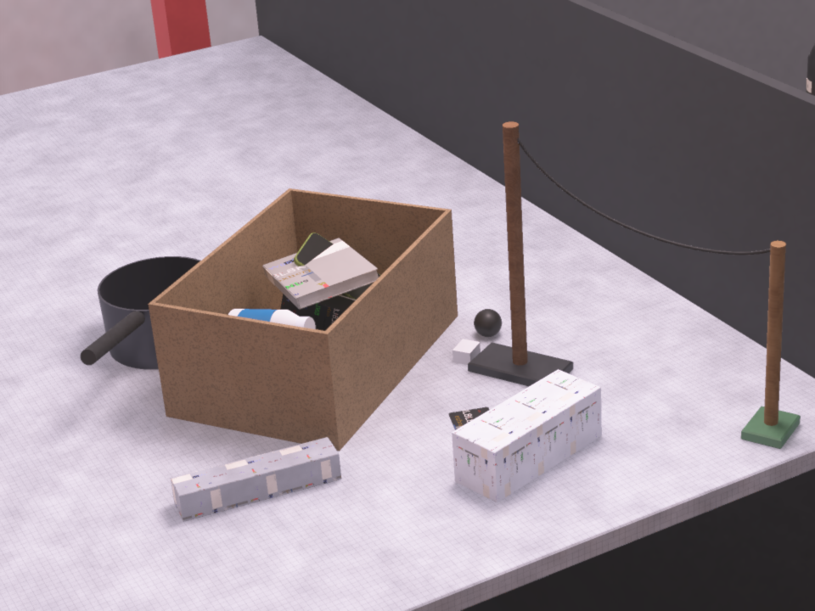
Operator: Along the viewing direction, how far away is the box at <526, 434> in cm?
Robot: 199
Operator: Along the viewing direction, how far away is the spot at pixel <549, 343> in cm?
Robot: 232
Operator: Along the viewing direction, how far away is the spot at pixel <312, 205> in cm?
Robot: 242
